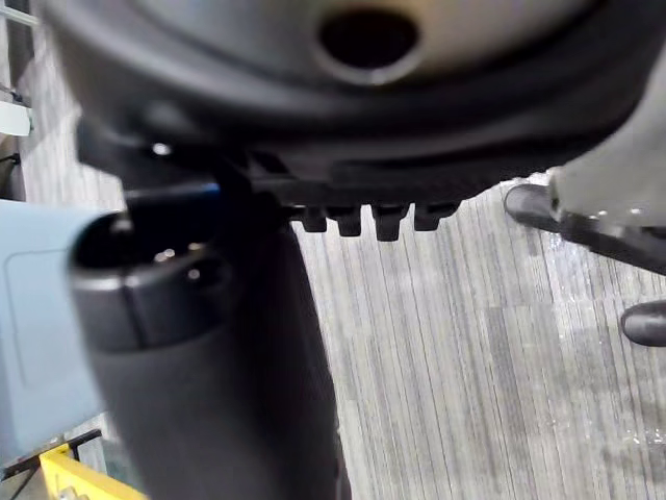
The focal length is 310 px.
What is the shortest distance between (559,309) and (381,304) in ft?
1.110

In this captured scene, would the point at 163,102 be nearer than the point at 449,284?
Yes

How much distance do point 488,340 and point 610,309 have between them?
0.201 m

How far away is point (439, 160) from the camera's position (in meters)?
0.060

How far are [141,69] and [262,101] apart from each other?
0.016m

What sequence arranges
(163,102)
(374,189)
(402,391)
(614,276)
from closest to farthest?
(163,102) < (374,189) < (614,276) < (402,391)

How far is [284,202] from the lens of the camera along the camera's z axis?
0.241 feet

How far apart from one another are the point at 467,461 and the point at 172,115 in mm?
859

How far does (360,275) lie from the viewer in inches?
29.19

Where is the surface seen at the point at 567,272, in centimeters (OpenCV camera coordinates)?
(38.8, 3.0, 53.7)

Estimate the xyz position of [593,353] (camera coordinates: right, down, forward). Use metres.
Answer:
(0.436, 0.169, 0.540)

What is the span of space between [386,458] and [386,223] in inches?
34.34

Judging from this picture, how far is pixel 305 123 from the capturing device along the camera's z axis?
50 millimetres

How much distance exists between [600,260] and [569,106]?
23.68 inches

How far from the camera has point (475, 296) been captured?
2.032ft

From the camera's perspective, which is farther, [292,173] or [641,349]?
[641,349]

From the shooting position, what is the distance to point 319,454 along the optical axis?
0.072 metres

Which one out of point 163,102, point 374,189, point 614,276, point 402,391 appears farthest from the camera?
point 402,391

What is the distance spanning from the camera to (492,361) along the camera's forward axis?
625 millimetres

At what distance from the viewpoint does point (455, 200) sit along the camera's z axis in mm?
85

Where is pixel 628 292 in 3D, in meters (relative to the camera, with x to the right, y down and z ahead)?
(0.464, 0.060, 0.504)

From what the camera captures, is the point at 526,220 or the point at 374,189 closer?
the point at 374,189

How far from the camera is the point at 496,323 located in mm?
608
